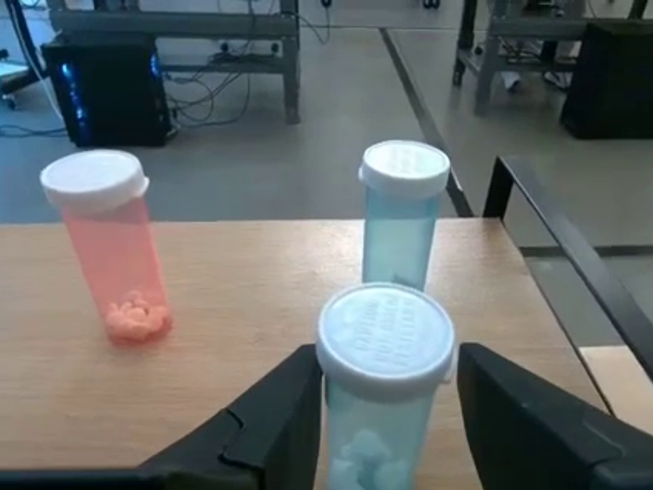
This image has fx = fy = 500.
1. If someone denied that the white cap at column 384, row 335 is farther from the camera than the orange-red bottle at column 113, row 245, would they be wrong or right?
right
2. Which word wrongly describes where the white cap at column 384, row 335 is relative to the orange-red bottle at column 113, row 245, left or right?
left
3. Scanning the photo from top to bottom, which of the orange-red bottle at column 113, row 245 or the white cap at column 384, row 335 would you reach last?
the white cap
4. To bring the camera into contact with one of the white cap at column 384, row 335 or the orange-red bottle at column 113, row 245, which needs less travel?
the white cap
